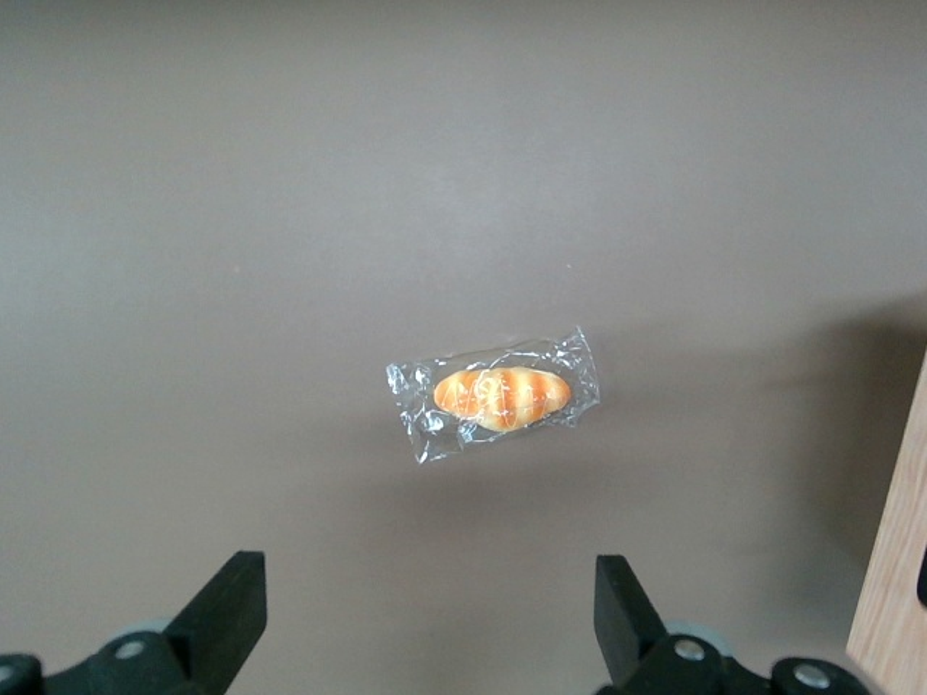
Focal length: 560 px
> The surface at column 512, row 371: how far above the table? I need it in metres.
About 0.016 metres.
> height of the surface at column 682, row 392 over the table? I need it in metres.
About 0.000 metres.
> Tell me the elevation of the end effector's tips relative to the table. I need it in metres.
About 0.404 metres.
